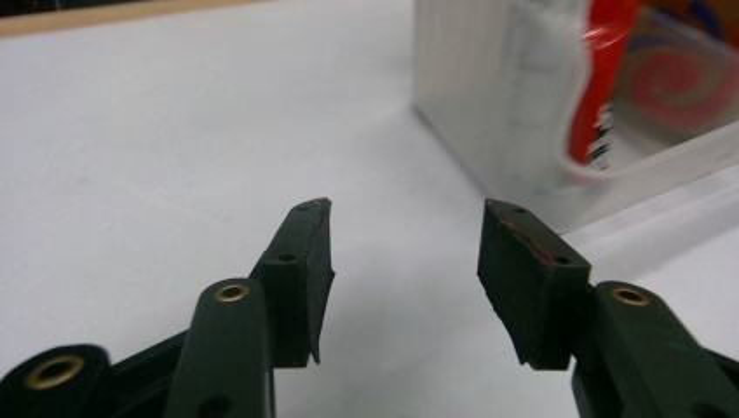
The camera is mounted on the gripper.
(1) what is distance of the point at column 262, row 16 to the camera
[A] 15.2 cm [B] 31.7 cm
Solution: B
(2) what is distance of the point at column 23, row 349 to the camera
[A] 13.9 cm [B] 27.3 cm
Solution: A
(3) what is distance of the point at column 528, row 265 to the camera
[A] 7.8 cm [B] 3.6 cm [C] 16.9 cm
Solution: A
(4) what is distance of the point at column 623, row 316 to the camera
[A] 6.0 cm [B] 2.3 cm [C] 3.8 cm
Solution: A
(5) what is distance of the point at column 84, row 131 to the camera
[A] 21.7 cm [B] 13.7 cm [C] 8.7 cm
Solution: A
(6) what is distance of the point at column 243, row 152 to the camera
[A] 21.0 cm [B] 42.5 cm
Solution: A
